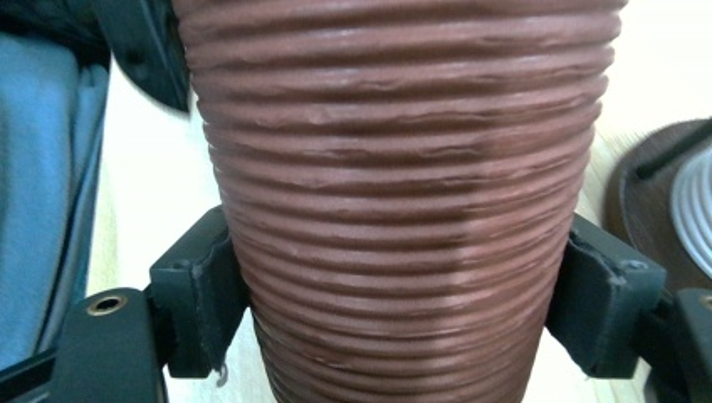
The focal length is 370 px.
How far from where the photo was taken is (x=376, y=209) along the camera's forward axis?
0.05 m

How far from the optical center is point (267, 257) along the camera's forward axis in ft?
0.20

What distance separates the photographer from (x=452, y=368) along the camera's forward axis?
0.06 meters

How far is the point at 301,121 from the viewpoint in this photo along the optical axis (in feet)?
0.15

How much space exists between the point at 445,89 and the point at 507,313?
0.04 m

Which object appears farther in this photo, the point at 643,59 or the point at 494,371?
the point at 643,59

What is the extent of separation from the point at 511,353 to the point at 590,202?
0.449 feet

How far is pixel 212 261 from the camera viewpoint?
0.07 m

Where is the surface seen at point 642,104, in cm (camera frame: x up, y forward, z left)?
(5.2, 19.0, -15.2)

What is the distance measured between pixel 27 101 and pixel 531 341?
22.8cm

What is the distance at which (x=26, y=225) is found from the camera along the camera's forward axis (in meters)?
0.15

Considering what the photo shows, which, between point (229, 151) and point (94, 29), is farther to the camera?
point (94, 29)

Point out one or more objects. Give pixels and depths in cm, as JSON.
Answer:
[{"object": "ribbed wall", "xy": [403, 168], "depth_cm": 4.6}]

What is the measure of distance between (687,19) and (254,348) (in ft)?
0.97

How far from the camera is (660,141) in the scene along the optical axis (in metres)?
0.17

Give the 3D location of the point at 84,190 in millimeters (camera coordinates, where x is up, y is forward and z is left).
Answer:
(6, 175, 131)

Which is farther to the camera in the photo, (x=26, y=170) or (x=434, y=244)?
(x=26, y=170)

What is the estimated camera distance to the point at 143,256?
0.17 metres
